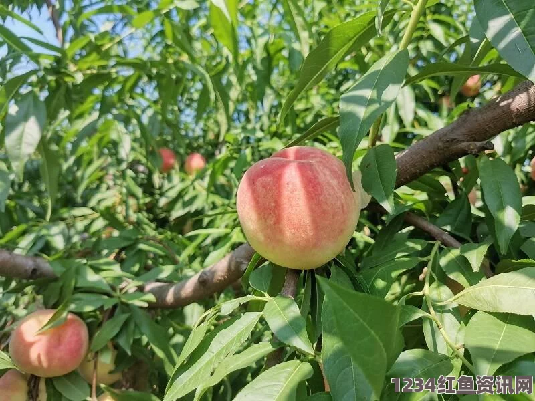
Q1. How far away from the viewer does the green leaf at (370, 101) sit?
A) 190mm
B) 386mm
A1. B) 386mm

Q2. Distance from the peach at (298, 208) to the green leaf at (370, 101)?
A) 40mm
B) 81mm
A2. B) 81mm

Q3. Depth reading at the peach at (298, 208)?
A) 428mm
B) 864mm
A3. A) 428mm

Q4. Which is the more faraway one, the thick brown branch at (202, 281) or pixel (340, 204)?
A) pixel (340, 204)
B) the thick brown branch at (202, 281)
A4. B) the thick brown branch at (202, 281)

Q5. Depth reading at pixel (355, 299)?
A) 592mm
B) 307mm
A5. B) 307mm

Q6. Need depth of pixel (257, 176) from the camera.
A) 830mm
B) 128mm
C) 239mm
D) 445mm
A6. D) 445mm

